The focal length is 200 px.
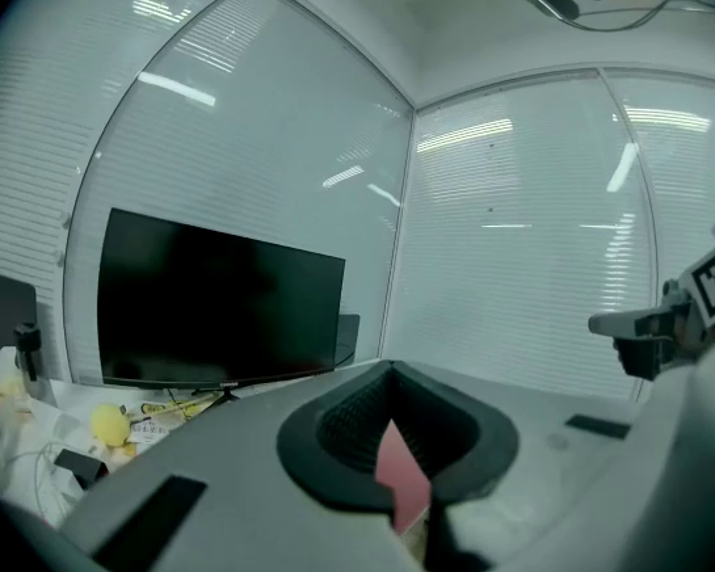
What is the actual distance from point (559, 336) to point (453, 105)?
4.428 ft

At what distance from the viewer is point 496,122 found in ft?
2.14

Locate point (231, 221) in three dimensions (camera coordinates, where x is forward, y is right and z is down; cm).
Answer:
(54.9, -39.2, -19.0)

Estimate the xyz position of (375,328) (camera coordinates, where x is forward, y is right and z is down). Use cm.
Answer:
(104.9, 9.5, 22.9)

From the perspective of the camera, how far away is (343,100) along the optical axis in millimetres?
696

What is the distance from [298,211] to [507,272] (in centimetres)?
84.1

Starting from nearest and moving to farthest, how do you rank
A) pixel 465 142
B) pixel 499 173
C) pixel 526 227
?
pixel 526 227 → pixel 499 173 → pixel 465 142

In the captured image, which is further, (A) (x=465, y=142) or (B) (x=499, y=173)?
(A) (x=465, y=142)

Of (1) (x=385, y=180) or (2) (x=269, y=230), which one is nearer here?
(2) (x=269, y=230)

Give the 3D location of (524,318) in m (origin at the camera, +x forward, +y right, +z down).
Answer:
(0.596, 0.622, 0.138)

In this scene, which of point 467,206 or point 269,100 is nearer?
point 269,100

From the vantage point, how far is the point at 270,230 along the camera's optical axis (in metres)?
0.64

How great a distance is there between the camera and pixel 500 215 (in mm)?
672

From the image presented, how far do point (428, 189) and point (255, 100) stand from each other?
2.908ft

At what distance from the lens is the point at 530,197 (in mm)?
575

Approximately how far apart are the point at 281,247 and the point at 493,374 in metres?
0.89

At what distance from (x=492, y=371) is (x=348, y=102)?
1.36m

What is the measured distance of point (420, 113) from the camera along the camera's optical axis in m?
1.00

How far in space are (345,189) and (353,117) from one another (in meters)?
0.38

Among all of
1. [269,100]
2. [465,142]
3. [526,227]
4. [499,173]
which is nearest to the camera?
[269,100]

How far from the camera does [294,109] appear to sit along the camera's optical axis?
58.1cm

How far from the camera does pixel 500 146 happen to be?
653 mm

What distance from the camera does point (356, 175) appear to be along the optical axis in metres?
0.83
